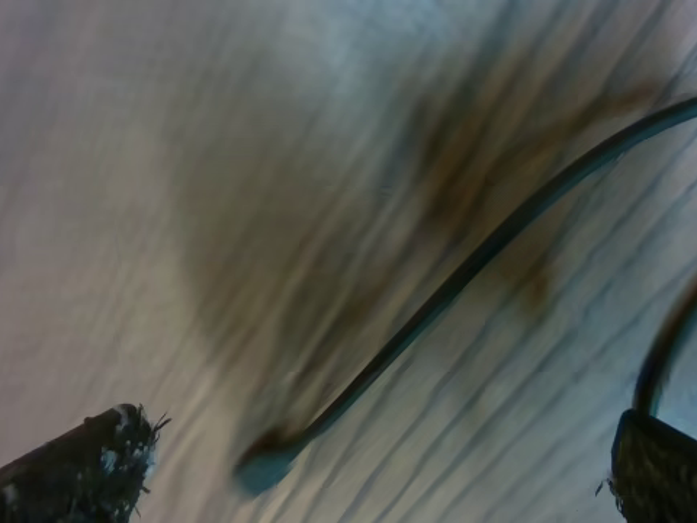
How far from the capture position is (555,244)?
110 mm

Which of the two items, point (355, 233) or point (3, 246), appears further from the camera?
point (3, 246)

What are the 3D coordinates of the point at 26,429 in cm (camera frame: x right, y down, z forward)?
(-11.4, 6.0, 17.6)

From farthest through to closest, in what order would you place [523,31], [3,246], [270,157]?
[3,246] > [270,157] > [523,31]

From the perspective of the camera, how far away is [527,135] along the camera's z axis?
0.10 meters

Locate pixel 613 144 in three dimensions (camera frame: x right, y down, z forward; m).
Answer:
(0.059, -0.026, 0.100)

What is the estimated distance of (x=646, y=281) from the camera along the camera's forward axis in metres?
0.11

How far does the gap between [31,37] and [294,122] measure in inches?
2.78

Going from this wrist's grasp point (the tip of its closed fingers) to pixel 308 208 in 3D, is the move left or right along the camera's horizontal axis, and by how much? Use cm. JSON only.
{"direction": "left", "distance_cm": 1.8}

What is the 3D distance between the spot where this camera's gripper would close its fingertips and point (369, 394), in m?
0.04

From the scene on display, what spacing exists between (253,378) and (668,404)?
0.12 meters

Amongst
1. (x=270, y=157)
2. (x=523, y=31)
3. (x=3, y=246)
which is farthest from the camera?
(x=3, y=246)

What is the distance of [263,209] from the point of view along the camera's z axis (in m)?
0.12

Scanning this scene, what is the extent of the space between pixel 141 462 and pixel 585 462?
0.377ft

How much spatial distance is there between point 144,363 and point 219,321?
3.3cm

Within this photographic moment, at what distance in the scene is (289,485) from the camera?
158 millimetres

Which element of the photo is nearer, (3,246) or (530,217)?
(530,217)

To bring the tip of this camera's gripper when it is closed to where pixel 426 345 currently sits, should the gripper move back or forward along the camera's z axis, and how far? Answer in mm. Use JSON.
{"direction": "forward", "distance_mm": 33}

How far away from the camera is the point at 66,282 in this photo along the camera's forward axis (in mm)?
149

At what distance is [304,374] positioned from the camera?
0.14 metres

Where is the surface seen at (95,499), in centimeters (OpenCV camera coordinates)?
(-4.3, 4.1, 8.5)

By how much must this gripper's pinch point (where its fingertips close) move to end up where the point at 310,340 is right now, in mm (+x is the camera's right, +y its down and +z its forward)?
(-19, -12, 41)

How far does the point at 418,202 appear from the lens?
11.5 centimetres

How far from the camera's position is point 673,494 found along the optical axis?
73mm

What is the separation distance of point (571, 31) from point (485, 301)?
6.5 cm

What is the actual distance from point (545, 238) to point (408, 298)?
0.04 metres
